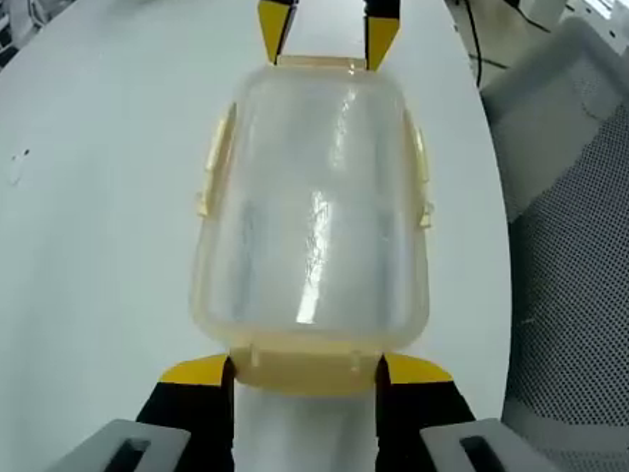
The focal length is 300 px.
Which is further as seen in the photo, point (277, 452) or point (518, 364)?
point (518, 364)

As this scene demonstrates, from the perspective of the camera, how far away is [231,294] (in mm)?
189

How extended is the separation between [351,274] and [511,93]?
30.3cm

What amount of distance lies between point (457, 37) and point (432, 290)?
0.411 meters

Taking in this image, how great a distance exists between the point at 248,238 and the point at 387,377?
0.137m

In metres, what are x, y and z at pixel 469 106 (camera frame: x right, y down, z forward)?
(0.182, -0.149, 0.295)

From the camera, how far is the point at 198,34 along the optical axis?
1.182ft

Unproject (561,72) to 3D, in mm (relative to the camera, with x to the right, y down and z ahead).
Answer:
(269, -173, 208)

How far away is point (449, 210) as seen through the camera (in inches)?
9.41

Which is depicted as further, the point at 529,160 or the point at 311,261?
the point at 529,160

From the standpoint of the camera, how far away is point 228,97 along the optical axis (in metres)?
0.294

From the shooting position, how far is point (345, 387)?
11.5 centimetres

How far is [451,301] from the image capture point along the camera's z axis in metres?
0.208

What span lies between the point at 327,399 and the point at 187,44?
1.522ft

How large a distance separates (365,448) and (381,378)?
0.386ft

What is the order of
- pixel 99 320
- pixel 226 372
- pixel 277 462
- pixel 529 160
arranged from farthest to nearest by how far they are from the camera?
1. pixel 529 160
2. pixel 99 320
3. pixel 277 462
4. pixel 226 372

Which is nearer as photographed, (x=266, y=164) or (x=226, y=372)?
(x=226, y=372)

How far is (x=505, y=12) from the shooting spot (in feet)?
7.009

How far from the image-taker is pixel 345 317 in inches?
7.25

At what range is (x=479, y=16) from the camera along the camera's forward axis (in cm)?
199.2

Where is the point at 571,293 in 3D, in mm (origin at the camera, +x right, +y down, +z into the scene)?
(218, 54, 185)

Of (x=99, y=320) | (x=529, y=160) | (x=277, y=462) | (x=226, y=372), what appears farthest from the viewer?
(x=529, y=160)

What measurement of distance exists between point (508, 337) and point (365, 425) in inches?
5.08
